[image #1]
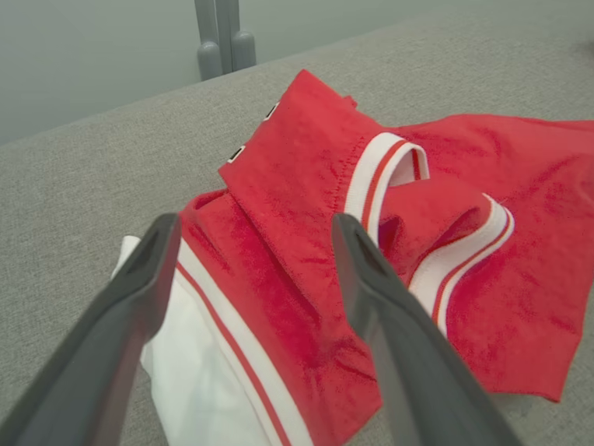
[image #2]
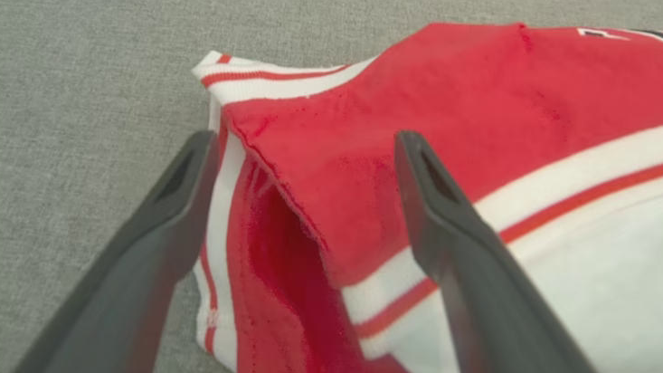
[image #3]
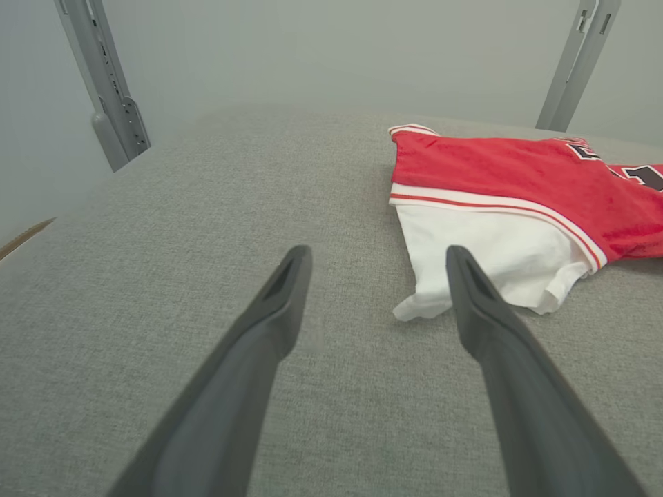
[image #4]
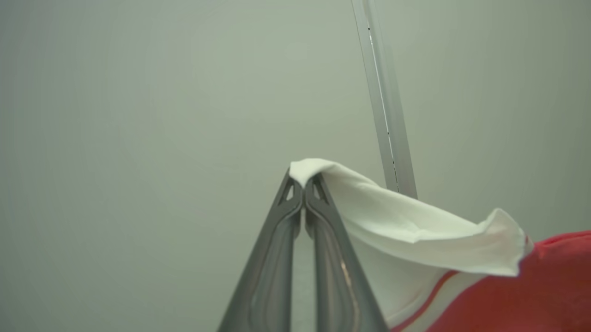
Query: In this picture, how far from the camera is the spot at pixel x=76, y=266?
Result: 395mm.
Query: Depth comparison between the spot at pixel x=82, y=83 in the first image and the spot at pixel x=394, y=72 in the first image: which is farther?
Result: The spot at pixel x=82, y=83 in the first image.
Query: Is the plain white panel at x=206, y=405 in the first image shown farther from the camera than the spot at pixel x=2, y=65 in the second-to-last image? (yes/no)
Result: No.
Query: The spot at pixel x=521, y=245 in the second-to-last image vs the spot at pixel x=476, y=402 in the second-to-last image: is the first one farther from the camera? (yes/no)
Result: Yes.
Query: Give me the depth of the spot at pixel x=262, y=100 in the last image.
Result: 474mm.
